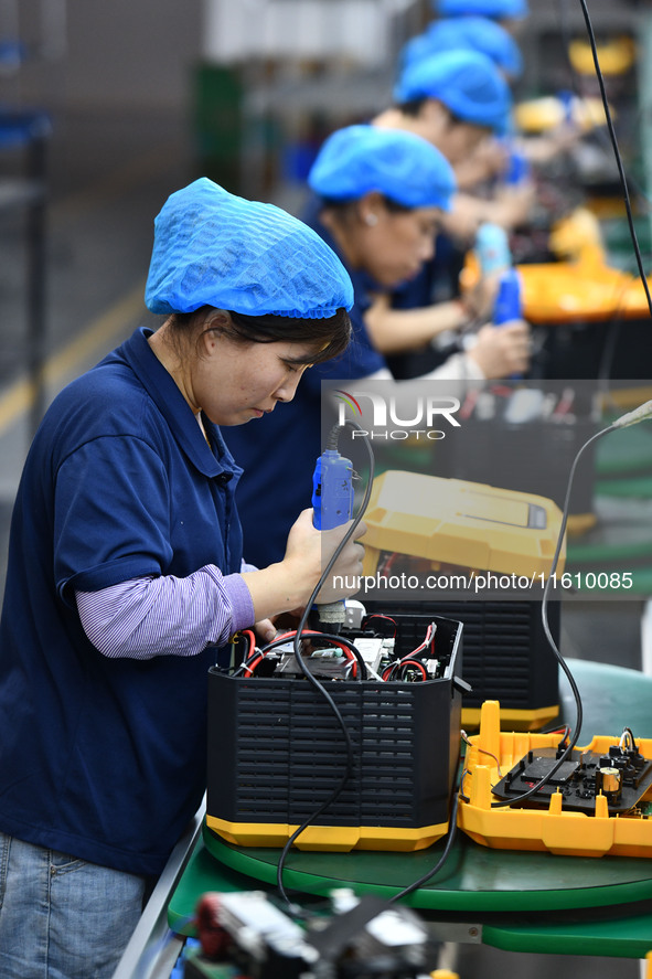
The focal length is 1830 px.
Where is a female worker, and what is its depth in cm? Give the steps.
Position in the image: (378, 258)
Edges: (266, 560), (418, 136)
Apparent size = sqrt((418 - 266)^2 + (560 - 136)^2) = 450 px
True size ≈ 80.8 cm
Depth = focal length * true size / apparent size = 1830 * 80.8 / 450 = 328.6 cm
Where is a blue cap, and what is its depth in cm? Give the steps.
Position in the image: (239, 258)
Edges: (156, 238), (352, 287)
Apparent size = sqrt((352 - 156)^2 + (287 - 238)^2) = 202 px
True size ≈ 22.8 cm
Depth = focal length * true size / apparent size = 1830 * 22.8 / 202 = 206.6 cm
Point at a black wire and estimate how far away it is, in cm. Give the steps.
Position in the image: (316, 683)
Edges: (294, 913), (355, 423)
Apparent size = sqrt((355 - 294)^2 + (913 - 423)^2) = 494 px
True size ≈ 53.6 cm
Depth = focal length * true size / apparent size = 1830 * 53.6 / 494 = 198.6 cm
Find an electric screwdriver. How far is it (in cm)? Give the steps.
Position in the image: (332, 509)
Edges: (330, 621), (334, 436)
Apparent size = sqrt((334 - 330)^2 + (621 - 436)^2) = 185 px
True size ≈ 21.7 cm
Depth = focal length * true size / apparent size = 1830 * 21.7 / 185 = 214.7 cm
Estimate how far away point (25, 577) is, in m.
2.143
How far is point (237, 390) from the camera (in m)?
2.136
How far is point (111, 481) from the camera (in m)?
2.016
